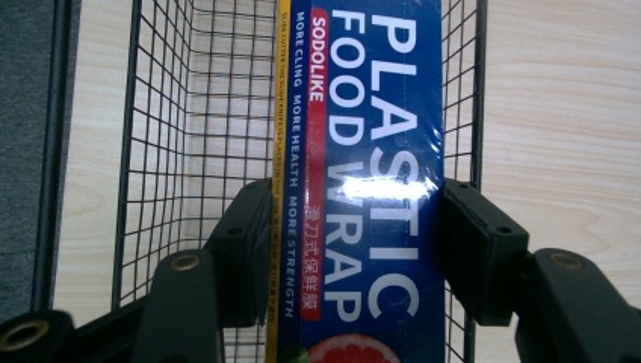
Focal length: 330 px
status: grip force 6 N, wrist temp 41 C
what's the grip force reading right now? The grip force is 6 N.
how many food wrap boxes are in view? There is one food wrap box.
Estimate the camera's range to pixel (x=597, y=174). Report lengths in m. roughly 0.240 m
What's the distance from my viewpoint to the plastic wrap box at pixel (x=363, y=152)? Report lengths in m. roughly 0.091 m
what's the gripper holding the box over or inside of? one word Basket
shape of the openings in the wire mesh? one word Rectangular
